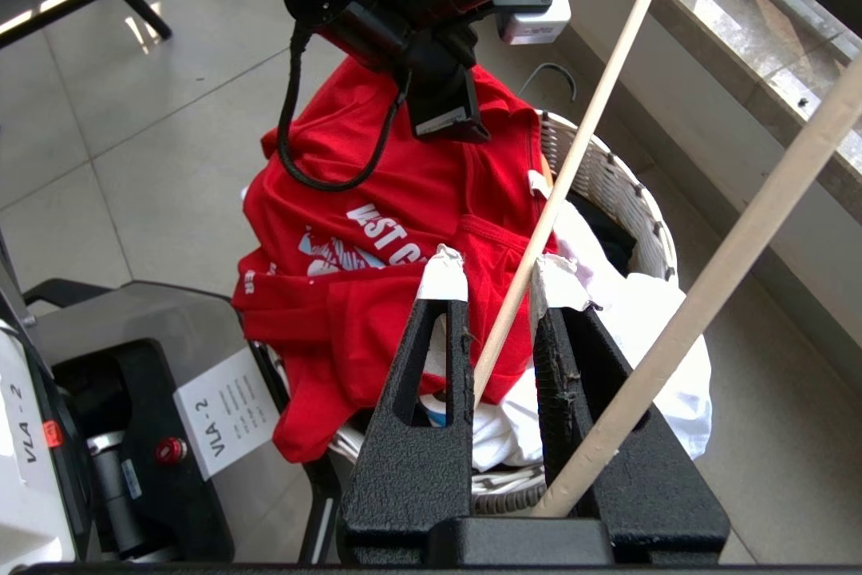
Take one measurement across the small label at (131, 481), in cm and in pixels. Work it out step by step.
Real size ≈ 4.2 cm
Edge pixels: (124, 460), (137, 498)
Apparent size = √((137 − 124)² + (498 − 460)²) = 40 px
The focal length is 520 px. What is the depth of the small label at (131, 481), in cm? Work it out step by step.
Depth = focal length × real size ÷ apparent size = 520 × 4.2 ÷ 40 = 54.6 cm
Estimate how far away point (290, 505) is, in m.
0.500
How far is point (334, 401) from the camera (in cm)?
41.5
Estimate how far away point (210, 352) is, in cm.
56.2
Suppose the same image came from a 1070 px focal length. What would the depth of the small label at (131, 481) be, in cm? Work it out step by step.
Depth = focal length × real size ÷ apparent size = 1070 × 4.2 ÷ 40 = 112.3 cm
